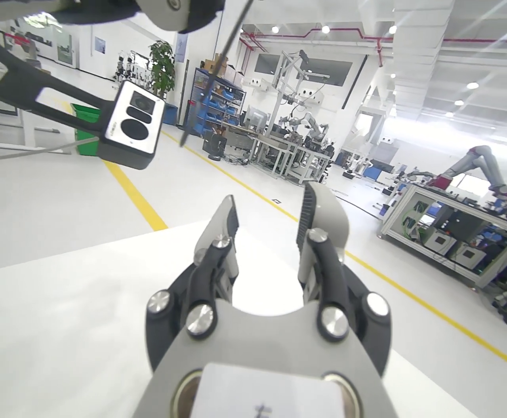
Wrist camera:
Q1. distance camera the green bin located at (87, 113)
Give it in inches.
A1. Roughly 67.2 inches from the viewpoint.

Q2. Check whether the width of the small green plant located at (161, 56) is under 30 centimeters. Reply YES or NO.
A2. NO

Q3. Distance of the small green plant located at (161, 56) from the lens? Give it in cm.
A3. I'd say 411.0 centimeters.

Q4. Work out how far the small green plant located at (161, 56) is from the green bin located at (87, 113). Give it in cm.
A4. Straight line: 351.8 centimeters.

